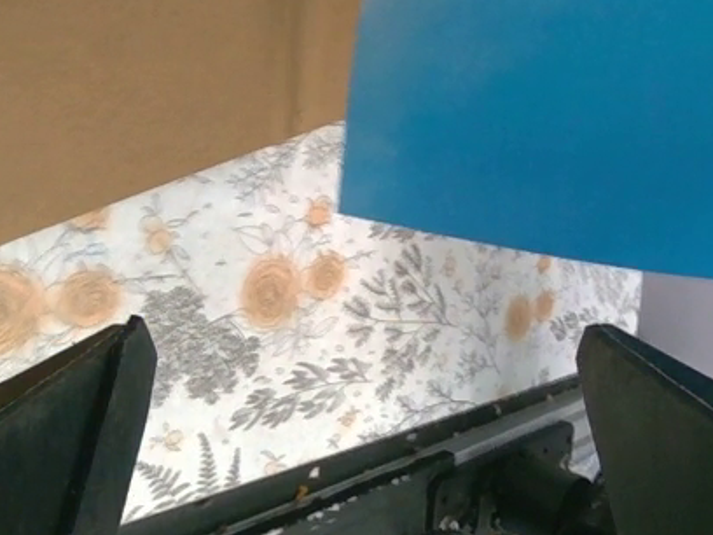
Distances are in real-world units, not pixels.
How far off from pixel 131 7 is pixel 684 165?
24.2cm

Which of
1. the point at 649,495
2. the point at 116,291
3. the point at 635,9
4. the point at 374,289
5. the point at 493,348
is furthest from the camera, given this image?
the point at 493,348

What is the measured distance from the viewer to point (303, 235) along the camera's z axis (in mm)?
429

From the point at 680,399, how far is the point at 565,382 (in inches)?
23.95

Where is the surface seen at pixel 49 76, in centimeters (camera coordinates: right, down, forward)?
(-12.7, -8.0, 31.2)

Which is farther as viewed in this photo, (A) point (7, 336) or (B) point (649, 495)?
(A) point (7, 336)

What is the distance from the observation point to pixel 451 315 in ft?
1.786

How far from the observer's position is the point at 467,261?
54.6 centimetres

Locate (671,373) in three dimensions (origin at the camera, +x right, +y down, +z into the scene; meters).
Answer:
(0.046, 0.015, 0.108)

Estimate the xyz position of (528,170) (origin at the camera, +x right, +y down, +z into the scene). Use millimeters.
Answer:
(61, -34, 262)

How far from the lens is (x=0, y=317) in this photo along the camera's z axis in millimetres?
318

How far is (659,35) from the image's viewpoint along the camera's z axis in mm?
229

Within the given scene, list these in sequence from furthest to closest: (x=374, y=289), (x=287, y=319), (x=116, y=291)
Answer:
(x=374, y=289), (x=287, y=319), (x=116, y=291)

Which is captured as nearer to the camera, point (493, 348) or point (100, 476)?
point (100, 476)

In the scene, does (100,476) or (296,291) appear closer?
(100,476)

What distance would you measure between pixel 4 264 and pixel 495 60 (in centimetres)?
21.5

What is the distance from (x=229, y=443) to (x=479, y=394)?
0.776ft

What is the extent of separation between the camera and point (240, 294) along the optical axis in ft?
1.329

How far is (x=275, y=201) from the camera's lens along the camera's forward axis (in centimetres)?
41.1

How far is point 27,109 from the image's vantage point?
30.8cm

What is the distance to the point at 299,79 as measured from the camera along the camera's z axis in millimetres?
408

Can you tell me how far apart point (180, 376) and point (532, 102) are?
229mm

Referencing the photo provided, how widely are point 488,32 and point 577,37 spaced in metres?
0.030
